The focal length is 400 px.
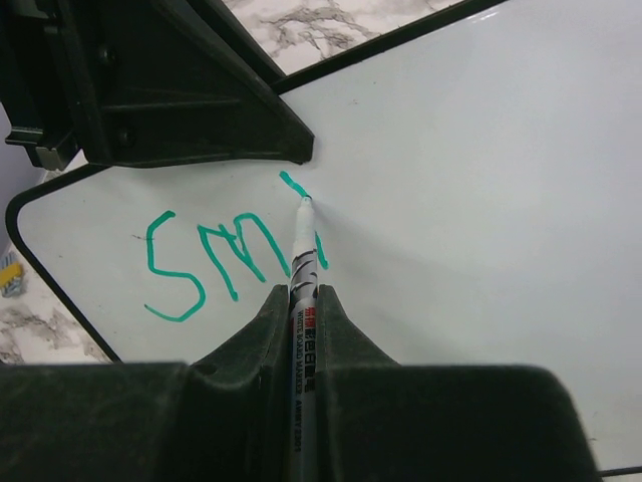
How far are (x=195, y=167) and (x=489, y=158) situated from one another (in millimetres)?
128

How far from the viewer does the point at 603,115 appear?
0.506 feet

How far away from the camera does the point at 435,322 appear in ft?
0.680

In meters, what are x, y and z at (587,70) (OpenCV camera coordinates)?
(0.100, -0.065, 0.147)

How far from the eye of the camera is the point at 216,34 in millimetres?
136

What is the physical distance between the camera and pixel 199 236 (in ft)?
0.637

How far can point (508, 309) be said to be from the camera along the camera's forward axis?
20.0cm

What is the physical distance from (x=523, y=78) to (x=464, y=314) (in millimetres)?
114

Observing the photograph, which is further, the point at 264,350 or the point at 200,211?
the point at 200,211

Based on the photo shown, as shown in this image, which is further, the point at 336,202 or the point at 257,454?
the point at 336,202

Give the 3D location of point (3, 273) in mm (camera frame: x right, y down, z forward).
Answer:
(-396, 37, 481)

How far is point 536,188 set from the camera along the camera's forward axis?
16.9 cm

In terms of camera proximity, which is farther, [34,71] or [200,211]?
[200,211]

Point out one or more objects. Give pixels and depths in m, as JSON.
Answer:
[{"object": "marker", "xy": [302, 246], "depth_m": 0.156}]

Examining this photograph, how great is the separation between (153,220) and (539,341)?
8.20 inches

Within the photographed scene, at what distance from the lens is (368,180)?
17.3 centimetres

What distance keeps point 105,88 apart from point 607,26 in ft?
0.588

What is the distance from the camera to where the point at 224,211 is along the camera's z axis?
0.611ft
